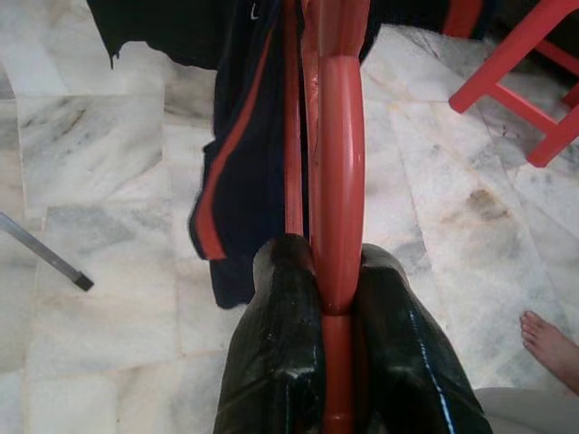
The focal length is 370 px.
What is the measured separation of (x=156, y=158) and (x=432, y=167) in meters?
0.735

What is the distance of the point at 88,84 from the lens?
0.948 metres

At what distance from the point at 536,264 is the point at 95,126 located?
1.172 metres

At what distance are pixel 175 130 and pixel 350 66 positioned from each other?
0.937 meters

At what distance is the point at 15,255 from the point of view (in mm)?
753

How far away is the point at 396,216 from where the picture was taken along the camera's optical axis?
3.074 ft

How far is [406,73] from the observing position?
1150 millimetres

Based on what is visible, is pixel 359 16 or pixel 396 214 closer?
pixel 359 16

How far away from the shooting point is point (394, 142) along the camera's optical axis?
3.391ft

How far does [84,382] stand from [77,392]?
20 mm

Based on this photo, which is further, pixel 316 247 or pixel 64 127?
pixel 64 127

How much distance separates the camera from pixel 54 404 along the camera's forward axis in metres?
0.663

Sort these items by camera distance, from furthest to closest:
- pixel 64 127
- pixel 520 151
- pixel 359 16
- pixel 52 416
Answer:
pixel 520 151, pixel 64 127, pixel 52 416, pixel 359 16

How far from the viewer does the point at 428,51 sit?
3.956ft

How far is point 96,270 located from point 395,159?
78.8 cm

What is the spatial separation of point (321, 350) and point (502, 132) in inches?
49.65

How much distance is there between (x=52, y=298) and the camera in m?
0.731

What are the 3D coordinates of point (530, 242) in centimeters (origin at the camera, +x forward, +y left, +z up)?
(96.1, -63.5, -5.9)

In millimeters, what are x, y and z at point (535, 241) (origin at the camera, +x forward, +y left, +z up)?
(964, -649, -57)

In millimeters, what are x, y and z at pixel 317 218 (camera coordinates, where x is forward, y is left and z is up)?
(70, -5, 0)

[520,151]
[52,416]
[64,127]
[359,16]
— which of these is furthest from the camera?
[520,151]

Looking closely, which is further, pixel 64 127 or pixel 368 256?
pixel 64 127

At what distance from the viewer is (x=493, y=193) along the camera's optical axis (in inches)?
39.65
